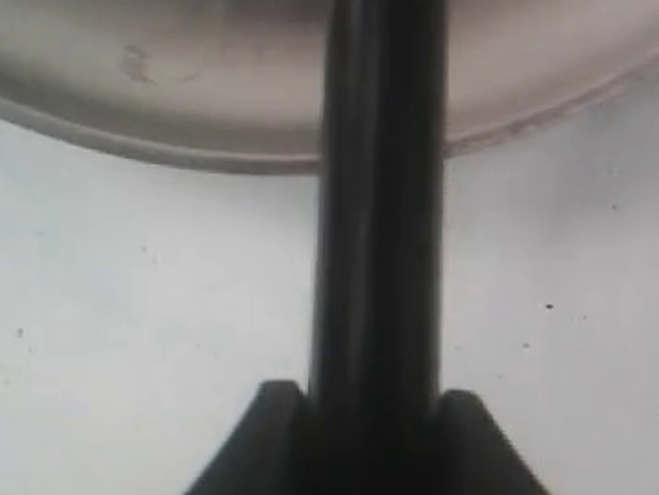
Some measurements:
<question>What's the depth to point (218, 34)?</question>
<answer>Its depth is about 17.5 centimeters.</answer>
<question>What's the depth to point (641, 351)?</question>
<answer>That's 18.9 centimeters.</answer>
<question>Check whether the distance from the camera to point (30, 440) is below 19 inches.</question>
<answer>Yes.</answer>
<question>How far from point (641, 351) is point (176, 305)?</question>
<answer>Best guess: 9.8 centimeters.</answer>
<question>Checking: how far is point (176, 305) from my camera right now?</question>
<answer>About 19.1 centimeters from the camera.</answer>
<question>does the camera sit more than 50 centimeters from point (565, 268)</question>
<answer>No.</answer>
